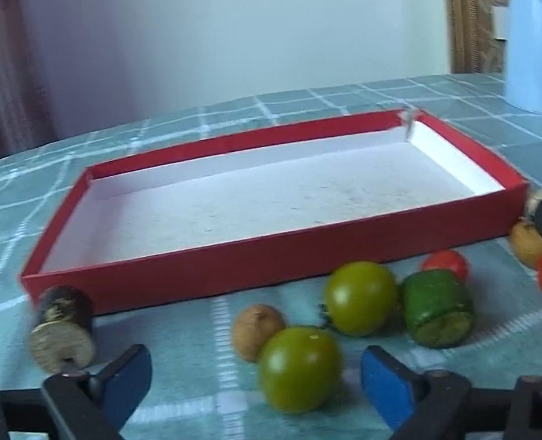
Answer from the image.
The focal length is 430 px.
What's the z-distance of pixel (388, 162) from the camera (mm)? roughly 372 mm
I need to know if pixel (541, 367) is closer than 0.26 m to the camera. yes
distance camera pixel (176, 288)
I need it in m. roughly 0.227 m
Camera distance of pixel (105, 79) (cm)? roughly 120.1 cm
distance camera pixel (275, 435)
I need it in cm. roughly 14.9 cm
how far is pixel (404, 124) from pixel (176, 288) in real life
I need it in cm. roughly 28.4 cm
